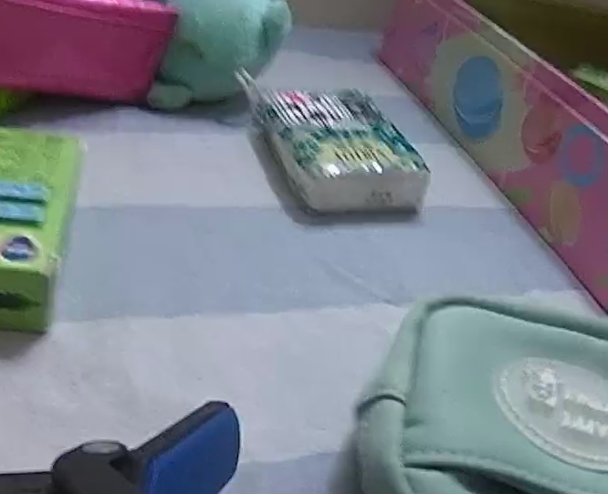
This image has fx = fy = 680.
How far would I have to move to get from pixel 584,174 to pixel 125,354 in a straight line?
Options: 199 mm | 365 mm

199 mm

What's the distance from my viewpoint to pixel 584,174?
Options: 274 mm | 1248 mm | 454 mm | 753 mm

274 mm

Camera distance of pixel 82,289?
Options: 58 mm | 114 mm | 222 mm | 30 mm

222 mm

In three-dimensional space, how far apart are pixel 333,384 and pixel 82,289?
Options: 144 mm | 56 mm | 90 mm

90 mm

Which object lies further away from the lens, pixel 449,103 or pixel 333,384?
Options: pixel 333,384 | pixel 449,103

pixel 449,103

